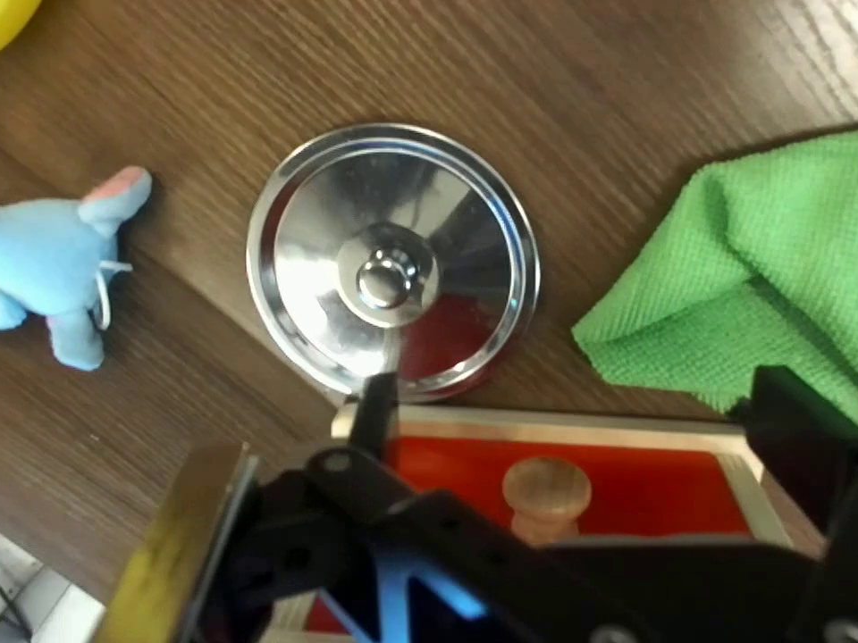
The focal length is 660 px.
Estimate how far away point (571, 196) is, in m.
0.206
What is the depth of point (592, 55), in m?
0.190
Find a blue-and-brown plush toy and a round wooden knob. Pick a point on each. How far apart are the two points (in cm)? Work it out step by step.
Blue-and-brown plush toy: at (29, 260), depth ~ 20.0 cm
Round wooden knob: at (547, 489), depth ~ 17.6 cm
Offset in the image plane ~ 16.7 cm
Depth offset = 20.0 - 17.6 = 2.4 cm
Distance = sqrt(offset in the image plane**2 + depth offset**2) = sqrt(16.7**2 + 2.4**2) = 16.9 cm
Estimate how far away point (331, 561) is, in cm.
10.6
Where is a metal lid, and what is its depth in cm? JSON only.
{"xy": [391, 260], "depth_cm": 21.8}
